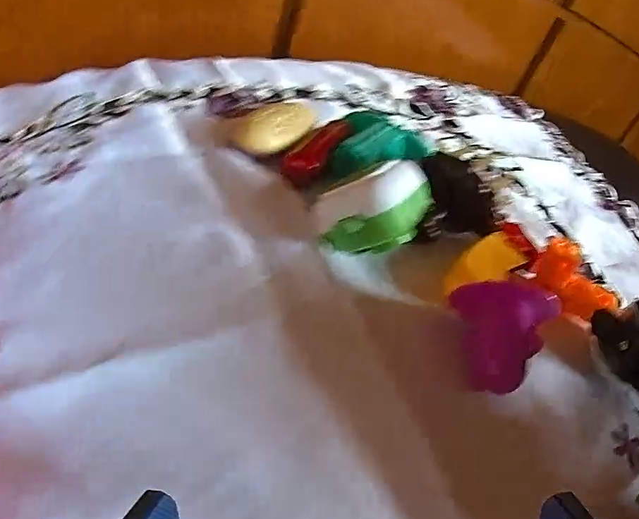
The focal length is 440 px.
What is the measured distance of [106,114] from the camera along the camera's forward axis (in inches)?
11.38

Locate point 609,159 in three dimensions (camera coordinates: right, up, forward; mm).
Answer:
(420, 179, 535)

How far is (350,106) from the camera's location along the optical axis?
0.37 metres

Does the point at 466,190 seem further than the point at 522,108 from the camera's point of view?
No

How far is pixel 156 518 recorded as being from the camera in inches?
3.31

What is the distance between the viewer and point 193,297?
0.19 metres

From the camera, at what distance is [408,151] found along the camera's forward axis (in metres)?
0.29

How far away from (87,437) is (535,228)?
0.33 m

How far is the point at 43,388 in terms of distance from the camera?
0.474 ft

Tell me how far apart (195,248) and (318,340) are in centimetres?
7.9

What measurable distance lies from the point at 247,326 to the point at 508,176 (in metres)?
0.29

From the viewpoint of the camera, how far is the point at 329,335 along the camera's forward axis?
0.19 m

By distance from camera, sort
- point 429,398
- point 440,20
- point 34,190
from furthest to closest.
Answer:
point 440,20 → point 34,190 → point 429,398

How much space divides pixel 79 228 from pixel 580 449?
0.952 feet

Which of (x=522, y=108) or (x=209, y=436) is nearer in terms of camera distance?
(x=209, y=436)

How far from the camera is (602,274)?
30.1 cm

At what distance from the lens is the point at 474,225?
25.9 cm

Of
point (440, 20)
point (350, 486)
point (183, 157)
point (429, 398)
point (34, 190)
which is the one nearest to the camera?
point (350, 486)

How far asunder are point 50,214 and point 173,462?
0.519 ft

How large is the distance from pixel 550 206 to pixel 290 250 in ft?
0.85

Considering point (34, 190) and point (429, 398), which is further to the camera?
point (34, 190)

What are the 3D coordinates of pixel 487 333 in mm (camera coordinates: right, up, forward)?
(79, -32, 190)

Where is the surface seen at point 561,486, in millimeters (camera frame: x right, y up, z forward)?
(117, -103, 162)
